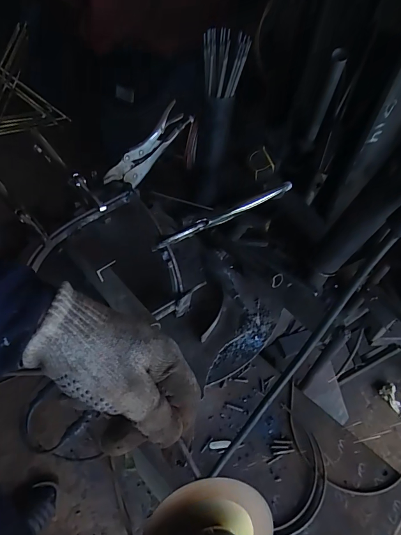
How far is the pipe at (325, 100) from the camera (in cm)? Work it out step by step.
Edge pixels: (342, 48), (305, 153)
Real size ≈ 19.3 cm
Size in pixels = √((342 - 305)² + (153 - 48)²) = 111 px
Focal length ≈ 370 px
Depth = focal length × real size / size in pixels = 370 × 19.3 / 111 = 64.3 cm
